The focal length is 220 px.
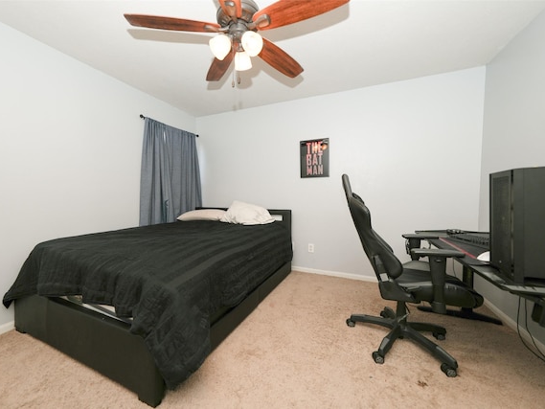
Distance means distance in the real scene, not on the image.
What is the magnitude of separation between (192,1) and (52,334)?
2.50 m

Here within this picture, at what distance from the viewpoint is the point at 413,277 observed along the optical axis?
160 cm

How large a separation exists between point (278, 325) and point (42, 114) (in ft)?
9.11

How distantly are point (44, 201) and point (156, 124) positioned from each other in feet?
5.21

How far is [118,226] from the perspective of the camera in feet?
8.53

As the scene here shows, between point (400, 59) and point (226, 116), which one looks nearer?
point (400, 59)

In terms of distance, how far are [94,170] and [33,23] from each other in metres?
1.24

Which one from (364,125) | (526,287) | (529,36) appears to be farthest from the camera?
(364,125)

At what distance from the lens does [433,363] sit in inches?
58.2

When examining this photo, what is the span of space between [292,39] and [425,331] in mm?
2624

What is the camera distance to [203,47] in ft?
6.59

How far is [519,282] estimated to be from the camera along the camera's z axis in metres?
1.02

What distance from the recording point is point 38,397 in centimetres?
114

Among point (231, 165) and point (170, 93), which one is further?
point (231, 165)

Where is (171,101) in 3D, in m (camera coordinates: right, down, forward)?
(-1.46, -1.49, 3.17)

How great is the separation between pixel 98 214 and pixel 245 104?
94.0 inches

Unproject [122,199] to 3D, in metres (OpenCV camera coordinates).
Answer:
(-1.84, -0.06, 2.64)

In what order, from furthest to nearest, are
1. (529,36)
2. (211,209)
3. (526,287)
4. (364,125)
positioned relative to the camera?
1. (211,209)
2. (364,125)
3. (529,36)
4. (526,287)

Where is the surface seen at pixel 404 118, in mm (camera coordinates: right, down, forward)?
(1545, -1018, 2728)

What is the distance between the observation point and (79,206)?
219cm

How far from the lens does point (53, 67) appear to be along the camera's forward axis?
1.98 metres

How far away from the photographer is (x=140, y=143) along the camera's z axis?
112 inches
